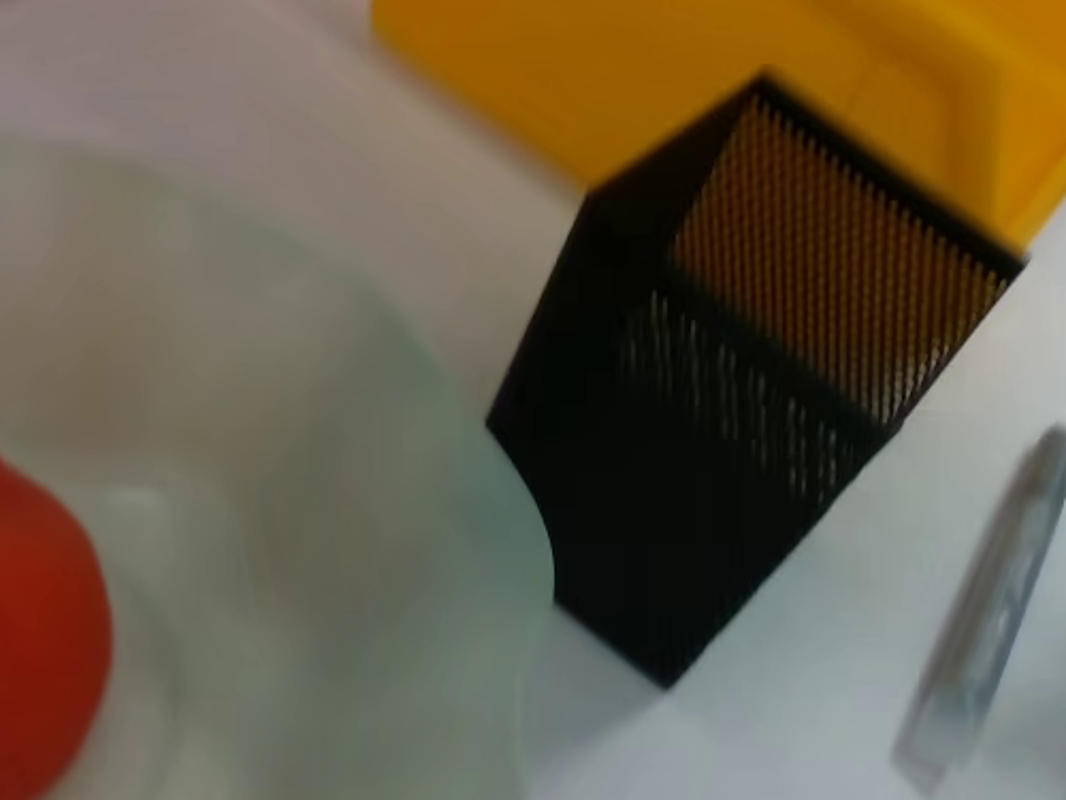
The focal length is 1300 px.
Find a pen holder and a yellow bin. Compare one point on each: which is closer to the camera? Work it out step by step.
Pen holder: at (672, 419), depth ≈ 26.2 cm
Yellow bin: at (1022, 39), depth ≈ 43.5 cm
Comparison: 26.2 < 43.5
Closer: pen holder
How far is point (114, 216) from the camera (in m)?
0.282
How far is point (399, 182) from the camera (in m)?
0.399
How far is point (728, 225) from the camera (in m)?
0.312
